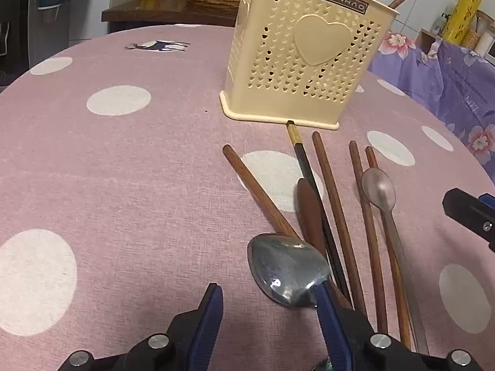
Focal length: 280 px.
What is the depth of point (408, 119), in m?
0.426
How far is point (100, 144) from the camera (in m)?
0.192
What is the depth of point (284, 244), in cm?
16.3
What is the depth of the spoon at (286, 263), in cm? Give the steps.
Real size ≈ 3.9 cm
Endpoints: (269, 298), (299, 239)
Size in the image = √((299 - 269)² + (298 - 239)²) = 66 px
Depth = focal length × real size / size in the image = 280 × 3.9 / 66 = 16.5 cm
